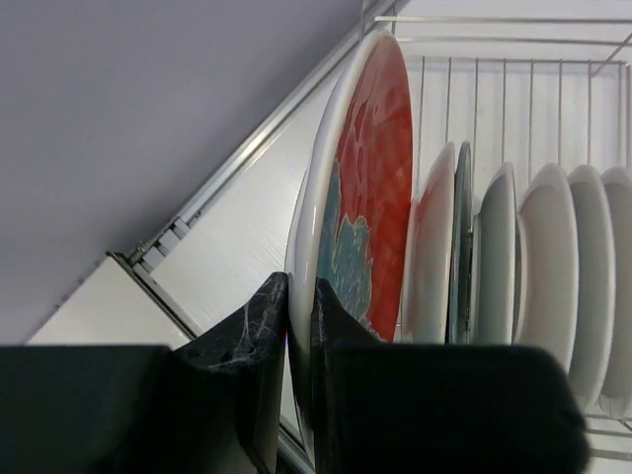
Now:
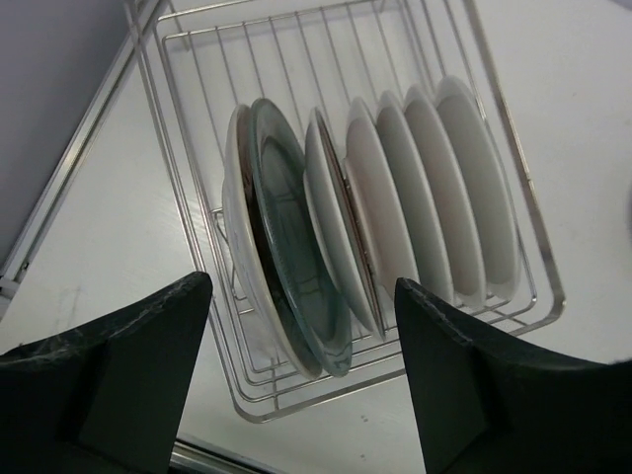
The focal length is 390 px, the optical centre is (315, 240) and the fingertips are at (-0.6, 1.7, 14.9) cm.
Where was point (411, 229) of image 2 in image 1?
[582, 319]
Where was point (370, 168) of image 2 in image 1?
[553, 241]
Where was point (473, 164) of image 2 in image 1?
out of view
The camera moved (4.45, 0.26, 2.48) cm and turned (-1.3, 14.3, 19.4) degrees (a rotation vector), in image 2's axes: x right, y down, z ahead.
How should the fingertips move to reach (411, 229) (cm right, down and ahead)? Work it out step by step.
Same point in image 1: (582, 319)
Lens distortion: too large to triangulate
Estimated depth ~ 25.0 cm
Right of the camera = (x - centre x) * depth / focal length = (411 - 315) * 25.0 / 390 = 6.2 cm
Down from the camera = (y - centre y) * depth / focal length = (229 - 240) * 25.0 / 390 = -0.7 cm
Offset = (right, down, depth) - fingertips = (6.2, -0.7, 25.0) - (-0.6, 1.7, 14.9) = (6.8, -2.4, 10.1) cm
Between the fingers? no
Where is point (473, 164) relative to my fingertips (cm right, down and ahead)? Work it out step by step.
Same point in image 1: out of view, so can't triangulate
Estimated depth ~ 25.1 cm
Right of the camera = (x - centre x) * depth / focal length = (473 - 315) * 25.1 / 390 = 10.2 cm
Down from the camera = (y - centre y) * depth / focal length = (164 - 240) * 25.1 / 390 = -4.9 cm
Offset = (right, down, depth) - fingertips = (10.2, -4.9, 25.1) - (-0.6, 1.7, 14.9) = (10.8, -6.6, 10.2) cm
Between the fingers? no
